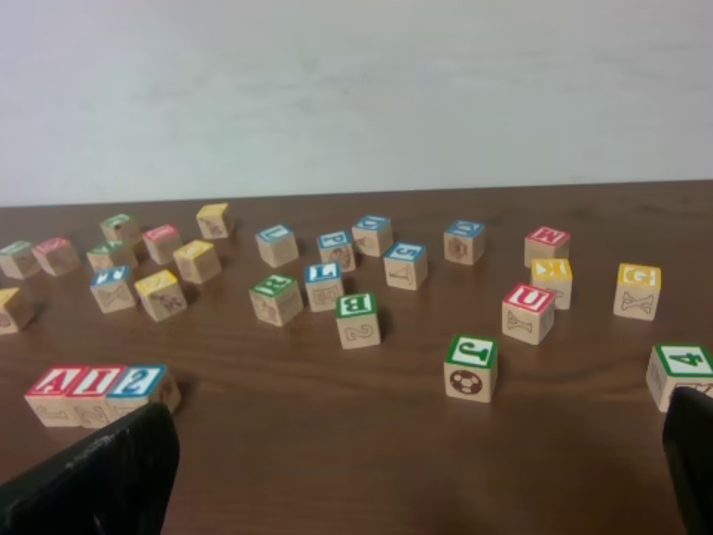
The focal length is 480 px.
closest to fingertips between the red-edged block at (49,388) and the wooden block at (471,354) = The wooden block
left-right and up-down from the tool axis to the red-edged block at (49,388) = Left: 24.3 centimeters, down: 13.8 centimeters
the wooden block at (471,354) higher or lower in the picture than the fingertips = Higher
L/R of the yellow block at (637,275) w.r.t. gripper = Right
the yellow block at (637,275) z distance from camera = 36.9 centimeters
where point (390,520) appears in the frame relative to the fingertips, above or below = Below
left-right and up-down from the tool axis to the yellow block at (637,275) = Right: 17.4 centimeters, down: 9.0 centimeters
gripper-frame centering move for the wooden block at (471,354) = Right: 3.9 centimeters, down: 11.2 centimeters
